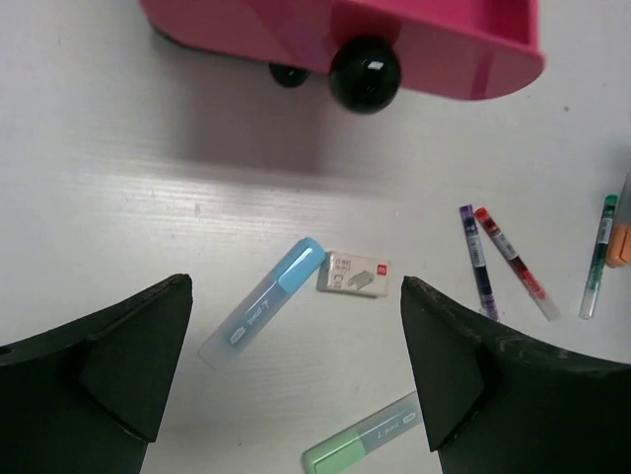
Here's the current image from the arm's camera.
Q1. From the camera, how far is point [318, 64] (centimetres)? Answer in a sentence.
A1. The camera is separated from point [318, 64] by 18 centimetres.

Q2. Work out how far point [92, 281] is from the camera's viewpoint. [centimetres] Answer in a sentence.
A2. Measured from the camera, point [92, 281] is 26 centimetres away.

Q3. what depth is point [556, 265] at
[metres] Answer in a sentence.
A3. In camera coordinates, point [556, 265] has a depth of 0.40 metres.

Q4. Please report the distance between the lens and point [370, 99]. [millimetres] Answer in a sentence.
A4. Seen from the camera, point [370, 99] lies at a depth of 158 millimetres.

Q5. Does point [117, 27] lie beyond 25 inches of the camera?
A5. No.

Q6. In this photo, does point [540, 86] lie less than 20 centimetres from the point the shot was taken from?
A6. No.

